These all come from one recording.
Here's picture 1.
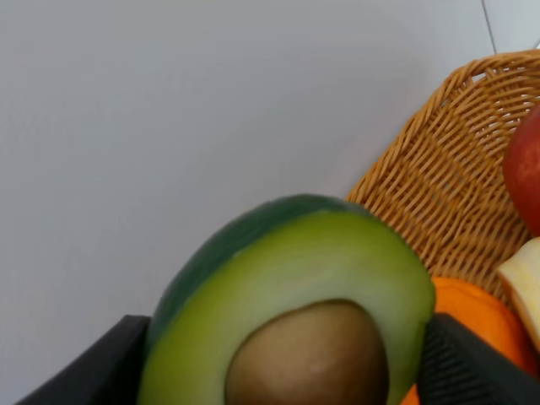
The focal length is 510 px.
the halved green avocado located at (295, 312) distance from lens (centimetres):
9
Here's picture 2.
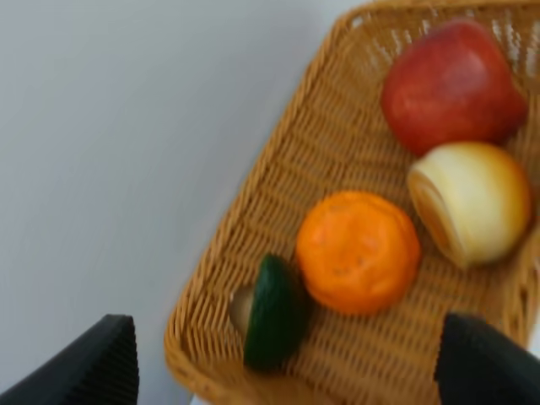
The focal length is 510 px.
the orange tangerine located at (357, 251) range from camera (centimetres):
28
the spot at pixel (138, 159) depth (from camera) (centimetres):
30
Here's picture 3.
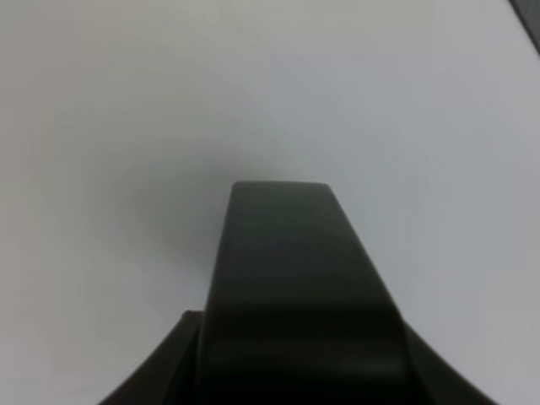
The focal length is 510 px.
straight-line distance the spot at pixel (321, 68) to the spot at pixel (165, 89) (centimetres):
6
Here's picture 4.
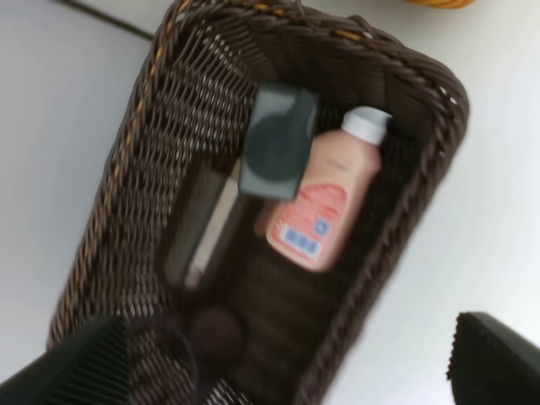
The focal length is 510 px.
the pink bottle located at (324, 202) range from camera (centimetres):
32
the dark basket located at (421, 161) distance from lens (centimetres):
26
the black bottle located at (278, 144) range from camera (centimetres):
32
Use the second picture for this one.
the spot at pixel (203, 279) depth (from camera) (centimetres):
33
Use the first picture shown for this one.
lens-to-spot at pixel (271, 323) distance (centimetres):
9
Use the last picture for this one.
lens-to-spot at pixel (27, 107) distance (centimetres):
43
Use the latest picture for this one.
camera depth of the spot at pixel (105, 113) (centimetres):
40
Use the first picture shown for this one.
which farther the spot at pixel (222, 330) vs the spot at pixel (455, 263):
spot at pixel (455, 263)
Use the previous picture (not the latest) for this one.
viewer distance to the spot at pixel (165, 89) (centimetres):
20
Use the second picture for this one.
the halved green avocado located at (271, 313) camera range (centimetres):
28
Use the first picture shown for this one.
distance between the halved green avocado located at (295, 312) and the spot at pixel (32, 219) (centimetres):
16
